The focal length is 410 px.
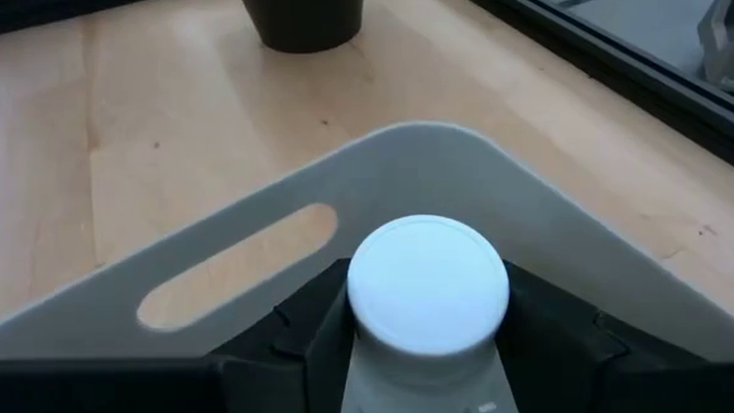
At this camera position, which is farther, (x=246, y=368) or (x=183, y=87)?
(x=183, y=87)

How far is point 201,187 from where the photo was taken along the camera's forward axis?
8.68 inches

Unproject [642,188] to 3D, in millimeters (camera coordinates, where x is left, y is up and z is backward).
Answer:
(-137, 9, -199)

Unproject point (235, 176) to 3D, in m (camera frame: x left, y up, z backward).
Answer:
(0.071, 0.016, -0.224)

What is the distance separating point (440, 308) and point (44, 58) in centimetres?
38.2

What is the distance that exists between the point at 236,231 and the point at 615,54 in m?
0.255

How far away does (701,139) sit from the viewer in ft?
0.710

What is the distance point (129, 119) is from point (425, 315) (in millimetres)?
256

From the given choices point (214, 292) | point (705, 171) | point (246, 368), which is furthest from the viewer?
point (705, 171)

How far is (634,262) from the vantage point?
92 mm

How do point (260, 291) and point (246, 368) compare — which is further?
point (260, 291)

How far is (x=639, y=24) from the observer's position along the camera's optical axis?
1878 mm

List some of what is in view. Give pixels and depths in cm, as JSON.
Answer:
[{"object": "white pill bottle", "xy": [428, 293], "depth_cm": 8.7}, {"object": "cap", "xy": [418, 360], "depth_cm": 8.1}]

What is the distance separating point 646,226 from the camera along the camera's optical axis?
18.4 centimetres

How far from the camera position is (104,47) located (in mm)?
328

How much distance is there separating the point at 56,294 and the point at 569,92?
269 mm

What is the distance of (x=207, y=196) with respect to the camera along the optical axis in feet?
0.706

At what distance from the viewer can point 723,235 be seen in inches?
7.01
